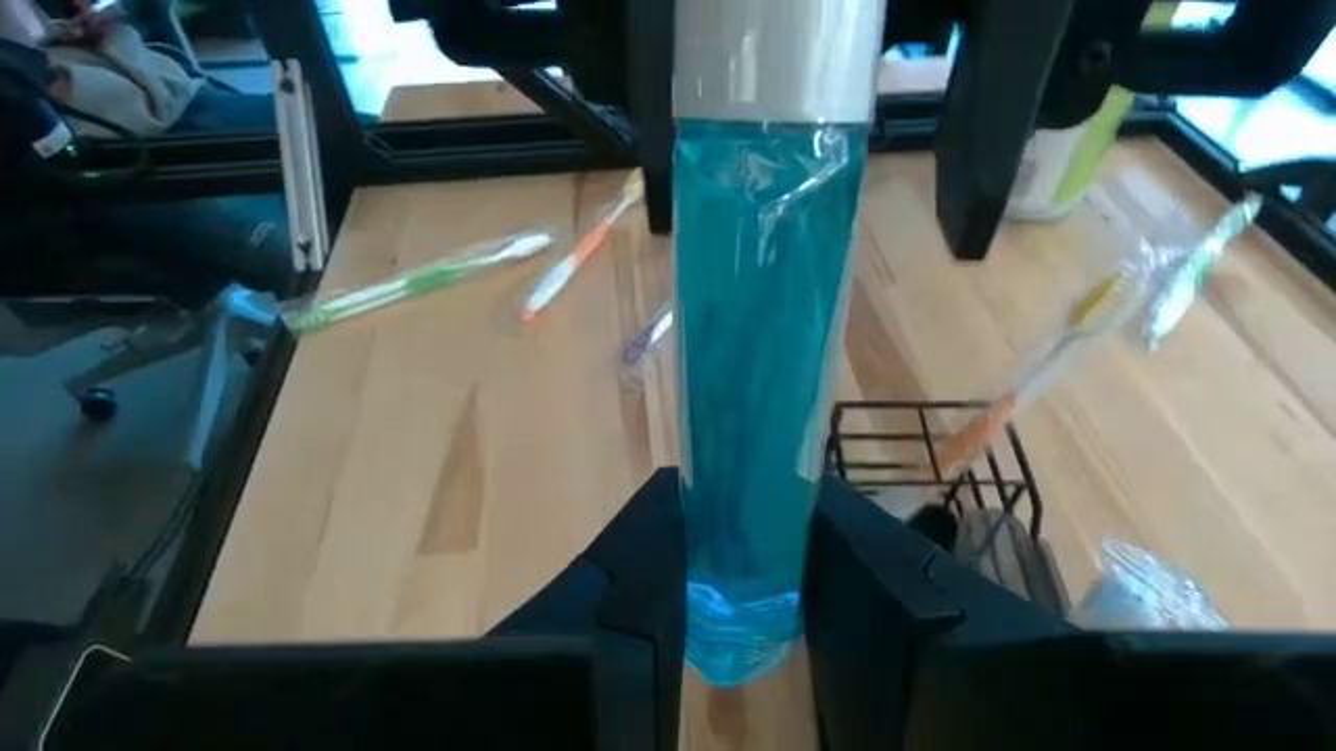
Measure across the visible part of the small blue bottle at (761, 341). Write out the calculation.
Actual size ≈ 1.9 cm
Opposite edges: (679, 339), (841, 344)
Apparent size = sqrt((841 - 679)^2 + (344 - 339)^2) = 162 px
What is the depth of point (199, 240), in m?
1.02
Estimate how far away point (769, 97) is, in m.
0.07
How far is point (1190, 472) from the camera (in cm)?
37.5
